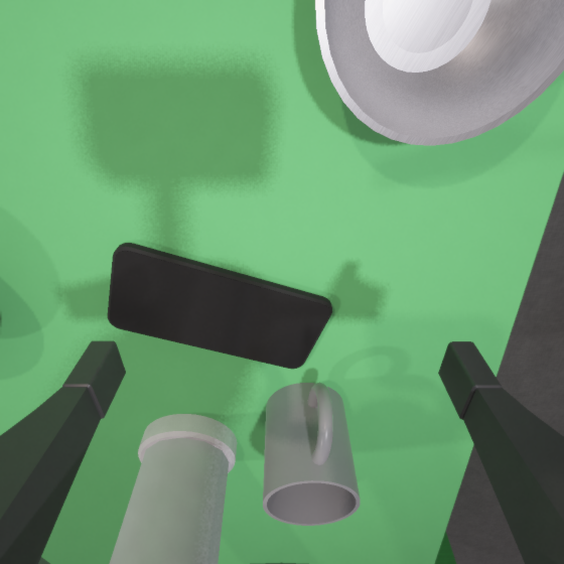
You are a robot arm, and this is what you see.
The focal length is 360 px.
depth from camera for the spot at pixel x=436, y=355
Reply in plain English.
About 28.2 centimetres.

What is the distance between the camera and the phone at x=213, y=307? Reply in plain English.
That's 24.3 centimetres.

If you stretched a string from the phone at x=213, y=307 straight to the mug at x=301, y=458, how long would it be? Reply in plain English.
Approximately 12.1 centimetres.

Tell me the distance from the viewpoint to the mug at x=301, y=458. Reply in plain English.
Close to 24.8 centimetres.

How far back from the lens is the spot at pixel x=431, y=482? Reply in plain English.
About 40.0 centimetres.

